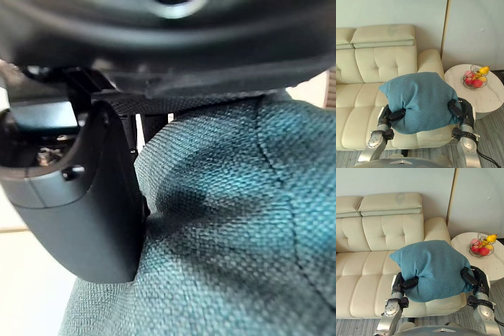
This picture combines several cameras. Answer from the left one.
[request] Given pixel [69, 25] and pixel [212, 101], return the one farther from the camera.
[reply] pixel [212, 101]
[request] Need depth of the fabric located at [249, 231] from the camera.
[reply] approximately 5.9 centimetres
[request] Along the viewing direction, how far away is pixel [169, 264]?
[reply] approximately 6.3 centimetres
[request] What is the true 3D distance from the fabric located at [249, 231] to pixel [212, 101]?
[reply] approximately 4.3 centimetres
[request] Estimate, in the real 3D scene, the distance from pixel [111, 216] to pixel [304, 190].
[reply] approximately 5.3 centimetres
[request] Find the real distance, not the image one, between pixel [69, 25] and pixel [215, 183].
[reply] approximately 5.4 centimetres
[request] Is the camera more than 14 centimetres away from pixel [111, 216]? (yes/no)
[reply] no
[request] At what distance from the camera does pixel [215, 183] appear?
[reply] approximately 6.7 centimetres
